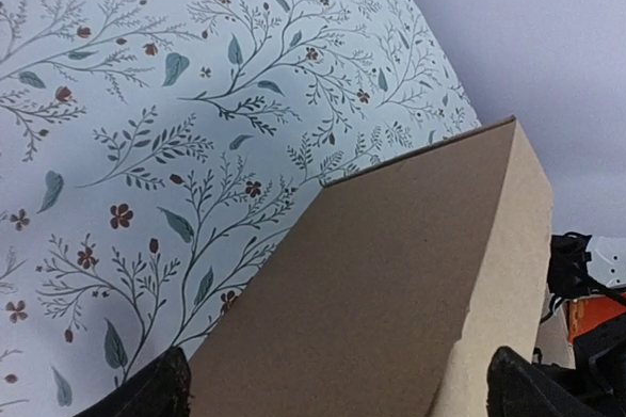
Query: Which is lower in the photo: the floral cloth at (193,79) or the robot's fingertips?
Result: The robot's fingertips.
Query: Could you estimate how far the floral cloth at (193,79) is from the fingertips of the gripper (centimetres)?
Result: Approximately 24.6cm.
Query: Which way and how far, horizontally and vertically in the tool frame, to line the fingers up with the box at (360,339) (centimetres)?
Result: Right 0.9cm, then down 2.7cm.
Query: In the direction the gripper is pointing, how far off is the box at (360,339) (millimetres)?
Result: Approximately 37mm.
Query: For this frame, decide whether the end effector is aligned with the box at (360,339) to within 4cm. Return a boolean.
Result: True
